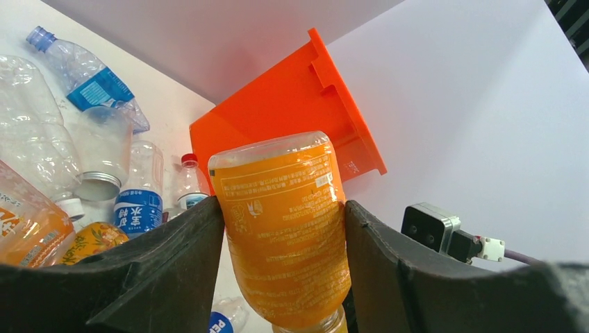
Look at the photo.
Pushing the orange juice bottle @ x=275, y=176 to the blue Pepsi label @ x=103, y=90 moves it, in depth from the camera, farther
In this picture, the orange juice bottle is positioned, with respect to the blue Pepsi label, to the right.
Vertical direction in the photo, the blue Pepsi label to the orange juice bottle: down.
